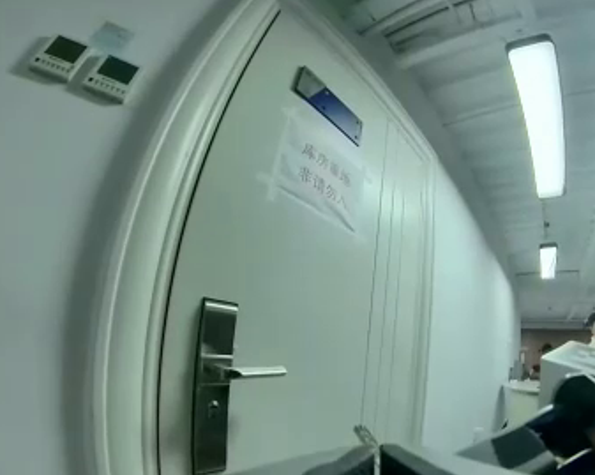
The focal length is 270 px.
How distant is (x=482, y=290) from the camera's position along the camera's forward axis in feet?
5.758

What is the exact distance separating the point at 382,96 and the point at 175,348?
3.597 ft

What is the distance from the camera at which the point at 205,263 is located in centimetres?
50.0

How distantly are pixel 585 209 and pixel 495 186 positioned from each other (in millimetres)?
1027

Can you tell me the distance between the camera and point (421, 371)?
87.9cm

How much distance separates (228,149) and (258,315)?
1.128 feet

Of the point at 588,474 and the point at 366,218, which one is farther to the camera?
the point at 366,218

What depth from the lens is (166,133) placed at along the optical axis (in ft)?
1.566

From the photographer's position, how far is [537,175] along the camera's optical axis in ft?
4.201

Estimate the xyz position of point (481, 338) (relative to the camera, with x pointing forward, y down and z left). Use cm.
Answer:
(162.9, 72.8, -141.0)

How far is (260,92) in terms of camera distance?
65.7 centimetres

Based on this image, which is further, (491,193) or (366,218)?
(491,193)

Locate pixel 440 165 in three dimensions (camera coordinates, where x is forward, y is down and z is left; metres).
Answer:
(1.435, -0.461, -0.791)

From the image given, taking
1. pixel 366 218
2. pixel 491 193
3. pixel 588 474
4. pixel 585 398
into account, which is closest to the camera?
pixel 588 474

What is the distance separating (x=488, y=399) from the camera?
1659 mm

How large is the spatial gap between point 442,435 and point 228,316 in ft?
4.429

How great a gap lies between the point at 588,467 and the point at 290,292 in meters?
0.580

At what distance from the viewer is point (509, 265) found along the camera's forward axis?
294.4 centimetres

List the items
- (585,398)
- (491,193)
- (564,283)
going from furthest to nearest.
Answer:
1. (564,283)
2. (491,193)
3. (585,398)

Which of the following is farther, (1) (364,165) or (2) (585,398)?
(1) (364,165)

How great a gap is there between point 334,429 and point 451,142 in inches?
73.91

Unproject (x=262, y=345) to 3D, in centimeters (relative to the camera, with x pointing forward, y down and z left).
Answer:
(52.9, 21.6, 8.0)

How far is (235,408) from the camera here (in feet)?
1.497
